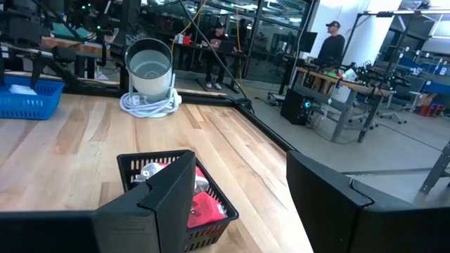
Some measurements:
the basket near (204, 235) left-right offset: Left by 3.3 cm.
EE-frame vertical error the basket near (204, 235): Down by 14.7 cm.
